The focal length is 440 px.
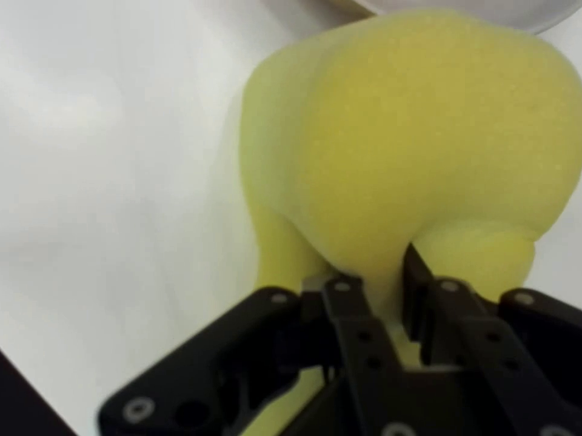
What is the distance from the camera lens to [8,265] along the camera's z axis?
178 millimetres

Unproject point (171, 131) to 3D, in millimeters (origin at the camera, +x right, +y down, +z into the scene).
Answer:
(-52, -37, 193)

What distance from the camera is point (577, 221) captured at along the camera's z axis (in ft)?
0.899

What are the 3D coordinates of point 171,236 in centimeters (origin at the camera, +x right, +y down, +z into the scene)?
(-5.3, 0.8, 19.7)

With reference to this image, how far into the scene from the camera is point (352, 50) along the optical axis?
0.117 m

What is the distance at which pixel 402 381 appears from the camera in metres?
0.084

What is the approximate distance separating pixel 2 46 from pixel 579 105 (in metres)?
0.203

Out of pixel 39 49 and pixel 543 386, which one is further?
pixel 39 49

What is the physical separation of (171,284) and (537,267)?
0.699 ft

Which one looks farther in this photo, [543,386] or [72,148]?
[72,148]

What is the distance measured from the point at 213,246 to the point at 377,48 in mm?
119

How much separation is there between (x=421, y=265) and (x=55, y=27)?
16.6 cm

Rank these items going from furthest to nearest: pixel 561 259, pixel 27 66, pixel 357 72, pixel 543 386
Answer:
pixel 561 259
pixel 27 66
pixel 357 72
pixel 543 386

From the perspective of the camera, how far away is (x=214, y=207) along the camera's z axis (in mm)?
202

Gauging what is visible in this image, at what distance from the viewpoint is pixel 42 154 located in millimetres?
178

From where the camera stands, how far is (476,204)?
13.8 centimetres

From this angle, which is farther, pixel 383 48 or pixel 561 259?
pixel 561 259

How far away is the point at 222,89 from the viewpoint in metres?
0.198

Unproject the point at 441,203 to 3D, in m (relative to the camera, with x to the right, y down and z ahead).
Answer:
(0.045, -0.004, 0.133)

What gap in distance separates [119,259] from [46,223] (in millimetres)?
32

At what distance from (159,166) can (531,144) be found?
0.466 ft

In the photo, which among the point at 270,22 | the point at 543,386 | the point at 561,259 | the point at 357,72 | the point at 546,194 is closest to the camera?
the point at 543,386

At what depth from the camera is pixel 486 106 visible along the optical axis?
12.6 centimetres
